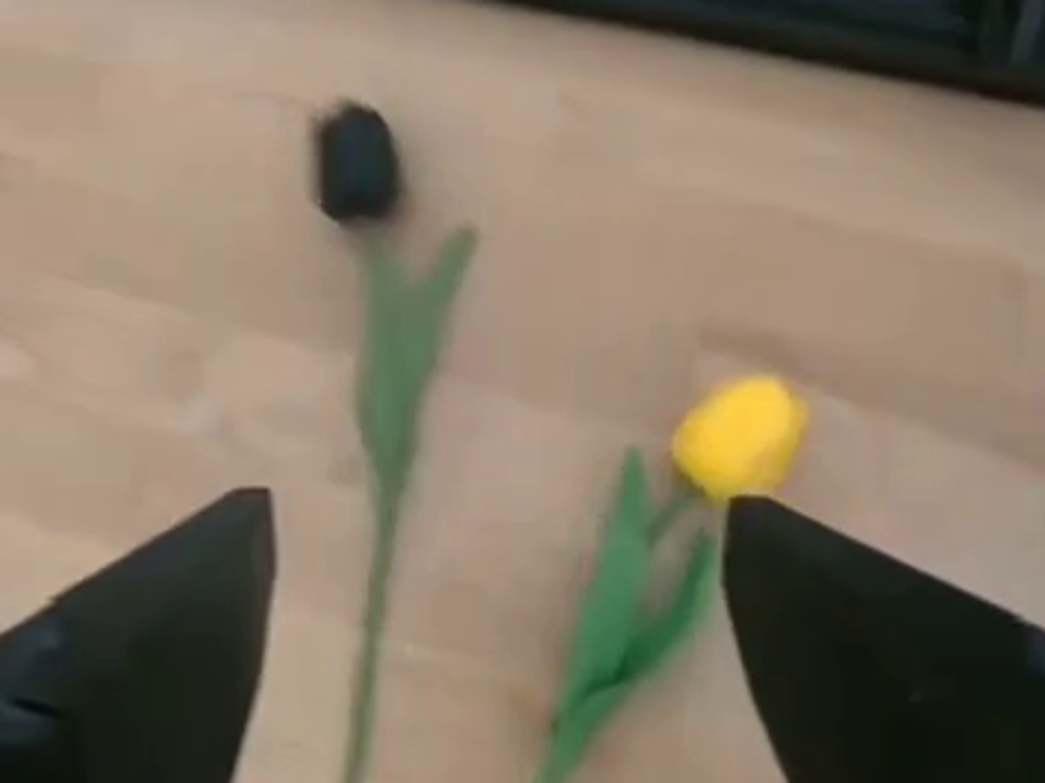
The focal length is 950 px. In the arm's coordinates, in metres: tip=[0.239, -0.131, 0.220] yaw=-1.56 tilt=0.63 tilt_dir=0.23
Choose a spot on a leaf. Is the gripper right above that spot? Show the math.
Leaf: at (604, 619)
Where the gripper would land: (553, 577)
Offset right in the image ≈ 0.018 m
Offset up in the image ≈ -0.014 m
Image right, in the arm's axes = (cos(yaw), sin(yaw)) = (cos(-1.56), sin(-1.56)) = (0.011, -1.000)
Image up, in the arm's axes = (-sin(yaw), cos(yaw)) = (1.000, 0.011)
Move = offset right * image right + offset up * image up = 0.018 * (0.011, -1.000) + (-0.014) * (1.000, 0.011) = (-0.014, -0.018) m
New position = tip + move = (0.239, -0.131) + (-0.014, -0.018) = (0.225, -0.149) m
Distance to move = sqrt((-0.014)^2 + (-0.018)^2) = 0.023 m
Lined up (within 0.02 m)? 0.023 >= 0.02, so no
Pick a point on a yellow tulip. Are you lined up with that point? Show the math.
Yellow tulip: at (737, 440)
Where the gripper would land: (553, 577)
Offset right in the image ≈ 0.061 m
Offset up in the image ≈ 0.043 m
Image right, in the arm's axes = (cos(yaw), sin(yaw)) = (cos(-1.56), sin(-1.56)) = (0.011, -1.000)
Image up, in the arm's axes = (-sin(yaw), cos(yaw)) = (1.000, 0.011)
Move = offset right * image right + offset up * image up = 0.061 * (0.011, -1.000) + 0.043 * (1.000, 0.011) = (0.044, -0.061) m
New position = tip + move = (0.239, -0.131) + (0.044, -0.061) = (0.283, -0.192) m
Distance to move = sqrt(0.044^2 + (-0.061)^2) = 0.075 m
Lined up (within 0.02 m)? 0.075 >= 0.02, so no
